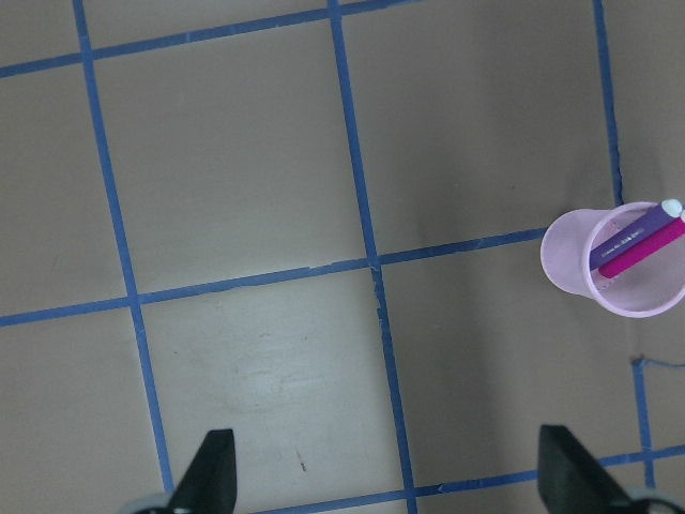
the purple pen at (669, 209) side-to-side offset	Right 0.23 m
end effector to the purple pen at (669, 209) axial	0.23 m
